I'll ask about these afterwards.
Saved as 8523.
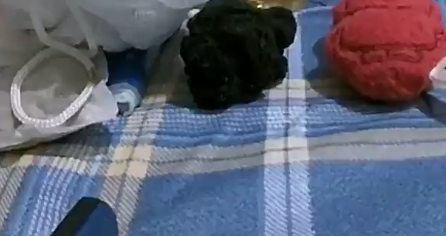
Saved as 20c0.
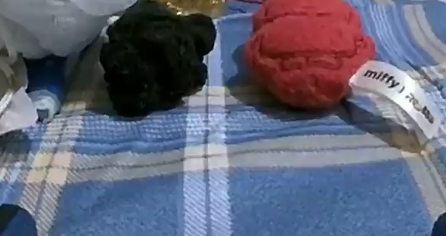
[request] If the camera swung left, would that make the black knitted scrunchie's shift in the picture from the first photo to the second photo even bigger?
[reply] No
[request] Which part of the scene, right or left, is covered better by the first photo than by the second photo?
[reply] Left
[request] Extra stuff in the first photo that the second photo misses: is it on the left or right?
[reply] Left
